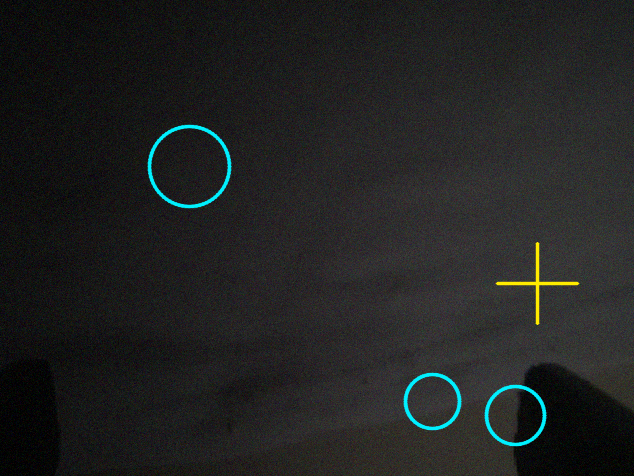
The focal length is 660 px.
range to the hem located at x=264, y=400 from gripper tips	7 cm
